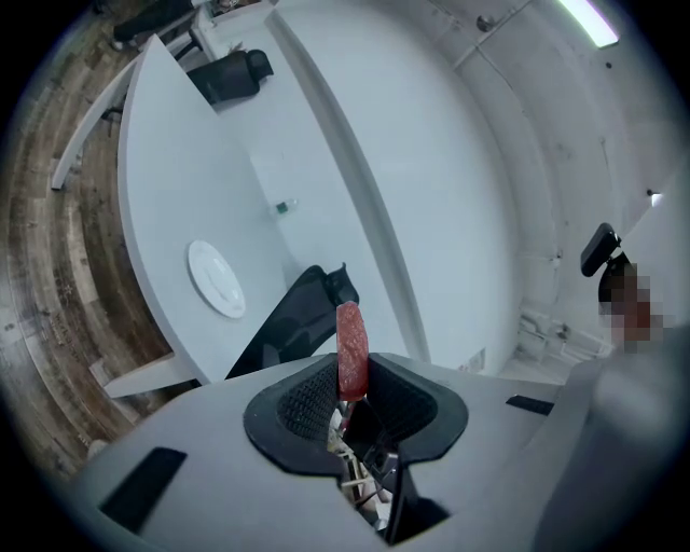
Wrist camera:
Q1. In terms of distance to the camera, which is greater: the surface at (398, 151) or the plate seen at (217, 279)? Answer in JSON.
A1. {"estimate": "surface at (398, 151)"}

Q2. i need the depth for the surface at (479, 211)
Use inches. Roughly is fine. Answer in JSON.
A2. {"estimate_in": 44}

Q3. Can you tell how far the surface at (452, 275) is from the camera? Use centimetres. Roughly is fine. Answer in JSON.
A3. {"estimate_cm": 118}

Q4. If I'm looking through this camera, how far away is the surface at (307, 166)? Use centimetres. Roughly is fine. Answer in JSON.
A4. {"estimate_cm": 100}

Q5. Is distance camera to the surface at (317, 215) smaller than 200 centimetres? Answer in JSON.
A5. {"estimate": true}

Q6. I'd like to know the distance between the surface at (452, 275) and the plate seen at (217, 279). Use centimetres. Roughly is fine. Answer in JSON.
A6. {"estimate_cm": 142}

